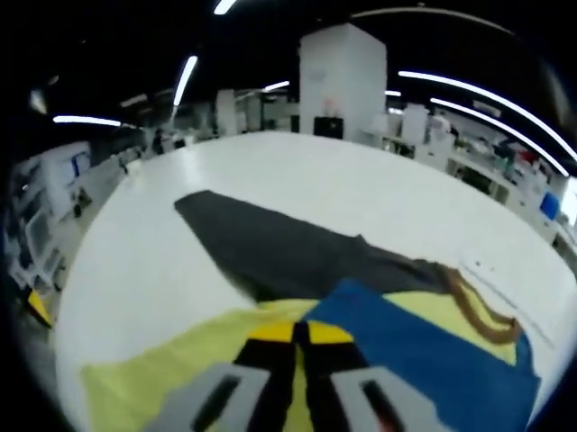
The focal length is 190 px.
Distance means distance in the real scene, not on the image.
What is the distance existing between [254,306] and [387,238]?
191 millimetres

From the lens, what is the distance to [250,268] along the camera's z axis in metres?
0.191

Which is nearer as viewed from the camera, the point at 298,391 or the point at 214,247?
the point at 298,391

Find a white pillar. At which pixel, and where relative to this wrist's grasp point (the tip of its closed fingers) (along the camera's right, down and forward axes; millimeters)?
[343, 81], offset (577, -2020, 1696)

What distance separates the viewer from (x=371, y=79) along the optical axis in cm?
197.4

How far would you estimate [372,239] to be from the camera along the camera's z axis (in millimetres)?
237

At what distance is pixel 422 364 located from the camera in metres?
0.096

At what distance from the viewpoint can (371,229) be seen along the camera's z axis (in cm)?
25.8

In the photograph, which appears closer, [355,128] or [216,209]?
[216,209]

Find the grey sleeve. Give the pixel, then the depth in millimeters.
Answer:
[270, 247], 218 millimeters

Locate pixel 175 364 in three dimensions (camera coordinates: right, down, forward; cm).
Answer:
(-9.6, 10.4, 9.9)

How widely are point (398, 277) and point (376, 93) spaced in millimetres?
3141

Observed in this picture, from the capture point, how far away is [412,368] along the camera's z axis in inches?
3.76

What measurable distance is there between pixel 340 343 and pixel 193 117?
216.46 inches

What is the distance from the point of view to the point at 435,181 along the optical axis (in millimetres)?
490

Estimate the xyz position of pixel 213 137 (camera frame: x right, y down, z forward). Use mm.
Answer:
(-2291, -2602, 4314)

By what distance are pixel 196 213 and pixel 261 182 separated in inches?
6.61

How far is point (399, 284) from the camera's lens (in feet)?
0.543

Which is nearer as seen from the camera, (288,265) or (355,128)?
(288,265)
